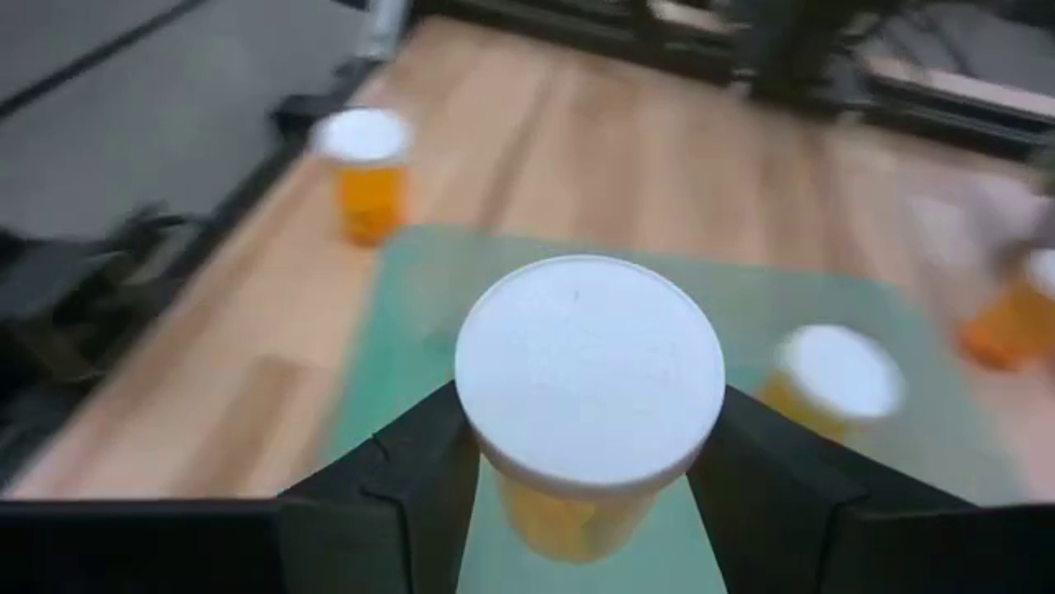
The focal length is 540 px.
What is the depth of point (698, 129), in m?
0.467
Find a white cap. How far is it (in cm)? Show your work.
Pixel: (590, 368)
Opposite edges: (455, 377), (724, 377)
Size in the image = 724 - 455 = 269 px
Actual size ≈ 4.1 cm
Distance = focal length · actual size / size in the image = 540 · 4.1 / 269 = 8.2 cm
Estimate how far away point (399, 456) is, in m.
0.069
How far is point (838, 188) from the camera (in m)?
0.437
